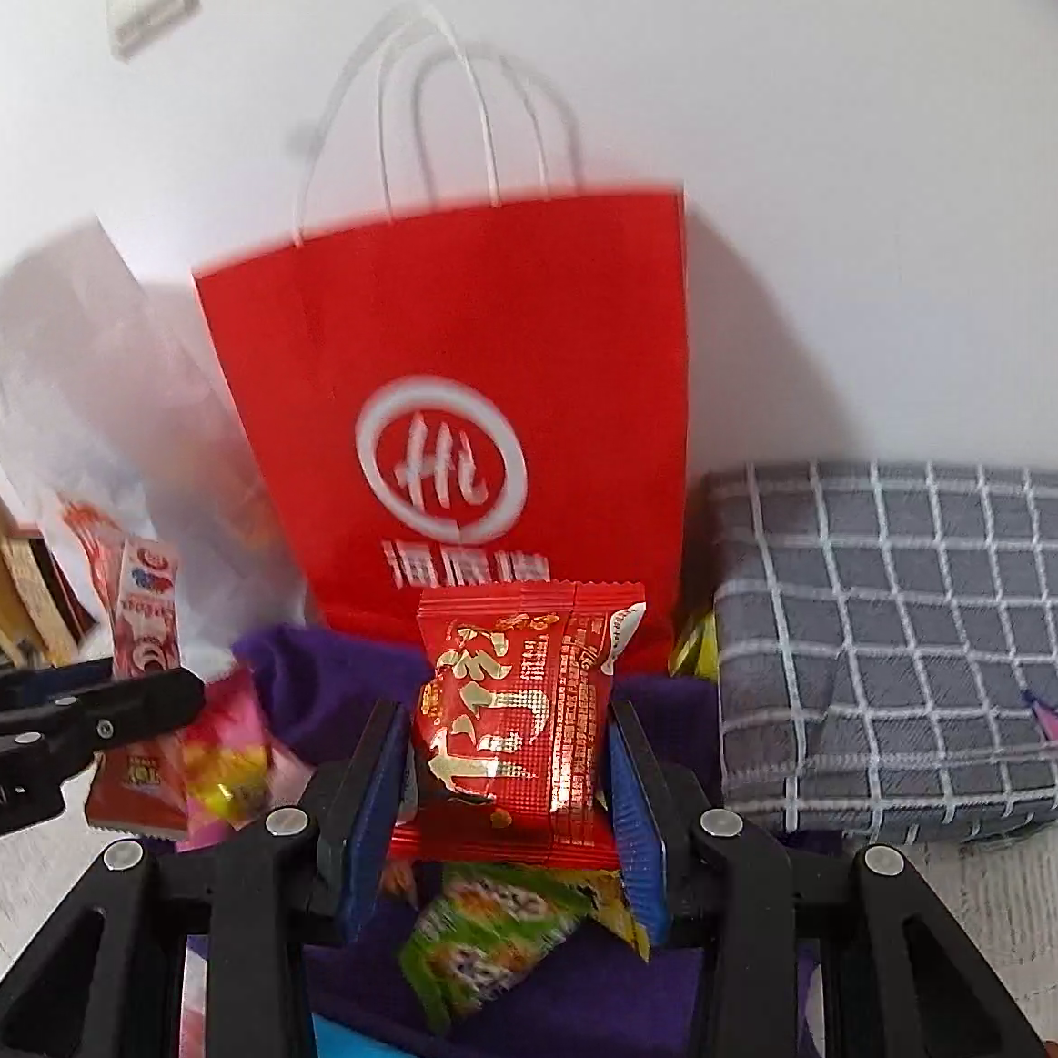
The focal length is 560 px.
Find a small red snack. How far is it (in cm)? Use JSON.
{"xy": [510, 707], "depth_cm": 10.9}
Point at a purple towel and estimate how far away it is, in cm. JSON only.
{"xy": [596, 1022], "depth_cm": 18.0}
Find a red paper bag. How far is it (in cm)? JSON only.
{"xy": [459, 390], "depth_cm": 23.0}
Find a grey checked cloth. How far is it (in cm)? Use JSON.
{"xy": [900, 612], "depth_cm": 26.2}
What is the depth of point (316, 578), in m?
0.340
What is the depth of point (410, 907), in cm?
23.4
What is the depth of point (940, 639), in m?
0.245
